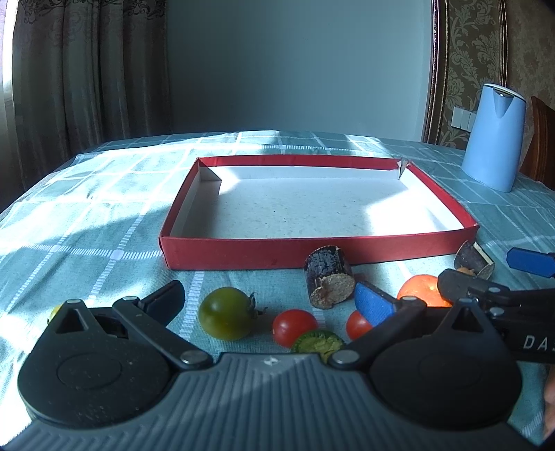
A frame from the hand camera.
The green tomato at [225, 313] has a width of 3.4 cm.
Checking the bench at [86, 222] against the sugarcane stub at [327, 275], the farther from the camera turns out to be the bench.
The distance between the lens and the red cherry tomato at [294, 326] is 14.4 cm.
